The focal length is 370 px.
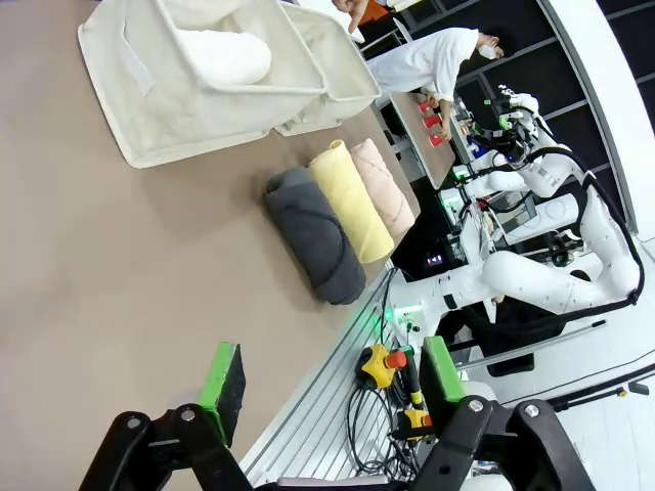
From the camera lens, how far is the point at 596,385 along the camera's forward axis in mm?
536

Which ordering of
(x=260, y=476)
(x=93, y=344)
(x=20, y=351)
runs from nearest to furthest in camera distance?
(x=20, y=351) → (x=93, y=344) → (x=260, y=476)

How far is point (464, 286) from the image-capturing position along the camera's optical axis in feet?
3.141

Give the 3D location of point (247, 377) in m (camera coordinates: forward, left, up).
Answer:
(0.394, 0.089, -0.142)

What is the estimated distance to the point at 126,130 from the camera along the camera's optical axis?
342 millimetres

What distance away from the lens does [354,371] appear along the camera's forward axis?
2.685ft

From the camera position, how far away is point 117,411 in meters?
0.261

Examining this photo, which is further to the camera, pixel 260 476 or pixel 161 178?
pixel 260 476

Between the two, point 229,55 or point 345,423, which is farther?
point 345,423

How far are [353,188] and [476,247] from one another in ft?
6.184

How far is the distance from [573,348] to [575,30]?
10.602 feet

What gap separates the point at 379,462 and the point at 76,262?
0.767m

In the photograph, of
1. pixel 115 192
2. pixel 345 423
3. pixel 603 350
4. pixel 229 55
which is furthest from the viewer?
pixel 603 350

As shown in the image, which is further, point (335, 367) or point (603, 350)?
point (603, 350)

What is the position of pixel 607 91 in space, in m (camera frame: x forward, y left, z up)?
(2.876, -2.997, 1.711)

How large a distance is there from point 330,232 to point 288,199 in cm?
7.4

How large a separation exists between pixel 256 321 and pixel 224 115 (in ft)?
0.792

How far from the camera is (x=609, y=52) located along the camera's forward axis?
8.756 feet

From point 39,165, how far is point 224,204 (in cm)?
23.9

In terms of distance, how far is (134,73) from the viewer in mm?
304

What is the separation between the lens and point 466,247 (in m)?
2.069

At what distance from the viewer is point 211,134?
1.301 ft

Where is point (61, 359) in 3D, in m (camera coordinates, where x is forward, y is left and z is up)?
(0.238, 0.215, -0.087)
